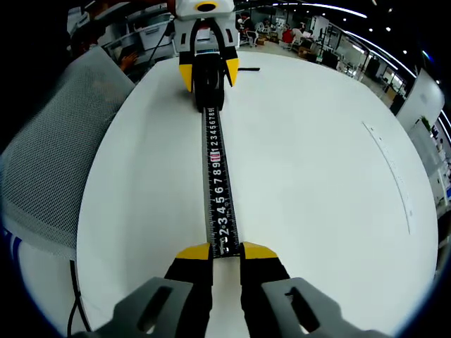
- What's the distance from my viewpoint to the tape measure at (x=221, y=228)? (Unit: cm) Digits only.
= 12.3
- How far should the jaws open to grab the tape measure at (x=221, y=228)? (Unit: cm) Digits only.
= 2.4
